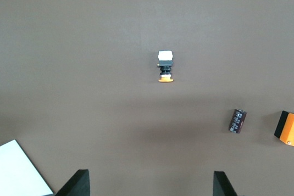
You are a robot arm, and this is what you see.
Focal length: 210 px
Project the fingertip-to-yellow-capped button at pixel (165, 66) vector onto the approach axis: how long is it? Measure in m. 0.395 m
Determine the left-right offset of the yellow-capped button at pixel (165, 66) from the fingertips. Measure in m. right: 0.010 m
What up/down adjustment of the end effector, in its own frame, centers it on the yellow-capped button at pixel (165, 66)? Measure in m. up: 0.099 m
